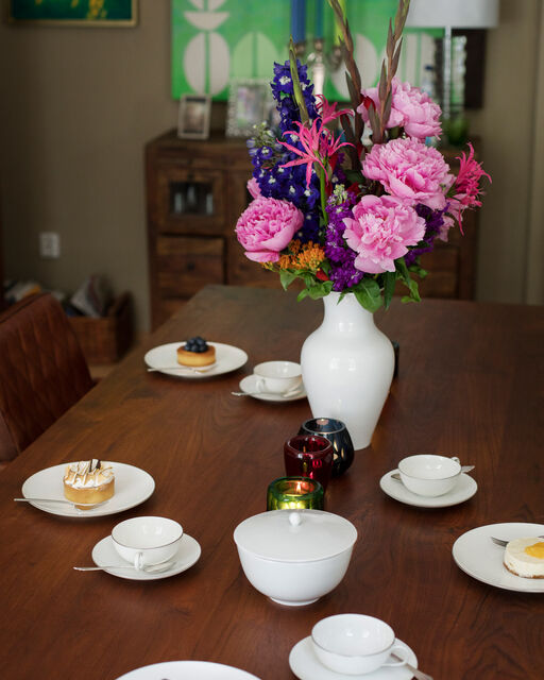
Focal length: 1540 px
Q: Tell me which of the white ceramic vase @ (347, 368) and the silver spoon @ (129, 566) is more distant from the lens. Reply in plain English.
A: I think the white ceramic vase.
Q: Estimate, in the real 3D scene, the distance from the white ceramic vase @ (347, 368) to the white bowl with lid @ (294, 553). Answer in feet. Round it. Reply in plain English.
A: Just about 2 feet.
Q: Which is of larger size, the white ceramic vase @ (347, 368) or the silver fork @ (64, 503)? Reply in plain English.
A: I think the white ceramic vase.
Q: What's the as-the-crow-flies distance from the white dessert plate @ (187, 672) to the silver spoon @ (129, 566)? Answer in feet. Round it. Reply in plain English.
A: Approximately 1 foot.
Q: If I set the white teacup @ (355, 644) beside the silver spoon @ (129, 566), which one is bigger? Reply in plain English.
A: my pick is the silver spoon
